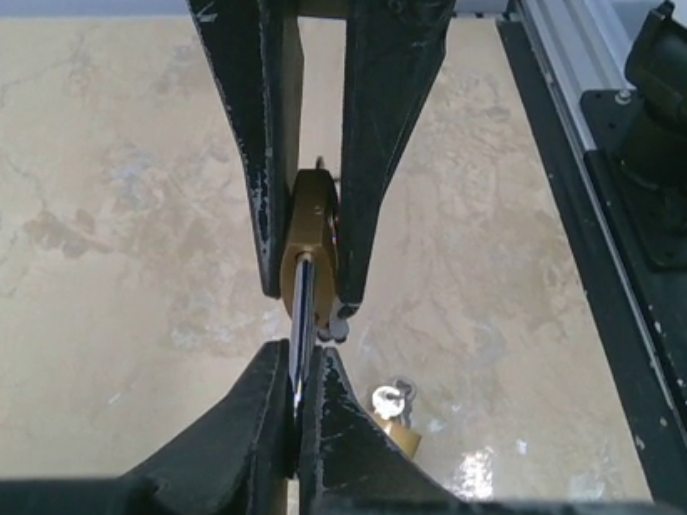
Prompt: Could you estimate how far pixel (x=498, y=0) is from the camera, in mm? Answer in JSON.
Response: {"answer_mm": 734}

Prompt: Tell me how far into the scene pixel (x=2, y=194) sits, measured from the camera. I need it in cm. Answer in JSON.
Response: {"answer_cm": 50.7}

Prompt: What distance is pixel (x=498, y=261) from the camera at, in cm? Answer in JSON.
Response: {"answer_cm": 48.6}

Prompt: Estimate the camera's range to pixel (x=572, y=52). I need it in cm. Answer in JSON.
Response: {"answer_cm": 64.2}

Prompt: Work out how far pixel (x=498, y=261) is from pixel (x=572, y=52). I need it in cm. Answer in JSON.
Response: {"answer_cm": 28.1}

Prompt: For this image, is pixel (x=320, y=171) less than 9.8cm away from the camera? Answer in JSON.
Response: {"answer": false}

